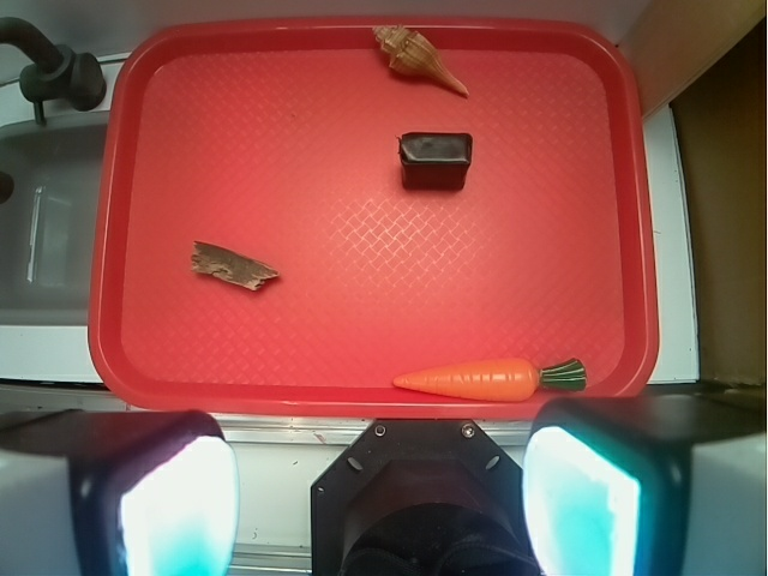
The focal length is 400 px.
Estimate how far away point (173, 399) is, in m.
0.28
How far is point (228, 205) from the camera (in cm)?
30.2
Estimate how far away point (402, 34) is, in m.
0.29
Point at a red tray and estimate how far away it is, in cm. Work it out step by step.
Pixel: (361, 397)
Edges: (99, 219), (649, 219)
Apparent span = 649 - 99 = 550 px
True span ~ 40.9 cm
Distance = focal length * true span / apparent span = 400 * 40.9 / 550 = 29.7 cm
